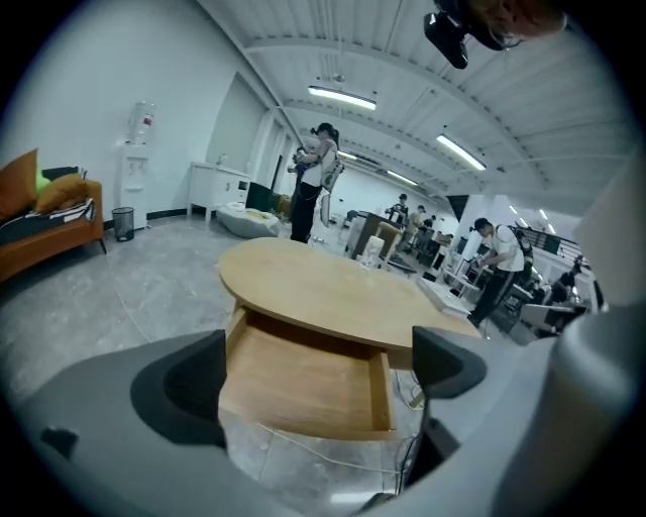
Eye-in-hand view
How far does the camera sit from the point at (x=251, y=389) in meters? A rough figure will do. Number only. 0.2
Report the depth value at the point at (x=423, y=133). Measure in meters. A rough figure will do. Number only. 2.4
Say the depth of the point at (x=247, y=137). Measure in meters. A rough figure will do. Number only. 2.7
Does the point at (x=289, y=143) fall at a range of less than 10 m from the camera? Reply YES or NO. YES
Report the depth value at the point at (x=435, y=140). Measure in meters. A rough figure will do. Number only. 2.4
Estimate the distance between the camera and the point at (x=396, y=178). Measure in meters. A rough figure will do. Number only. 4.5
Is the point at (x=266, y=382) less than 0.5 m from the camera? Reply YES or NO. YES
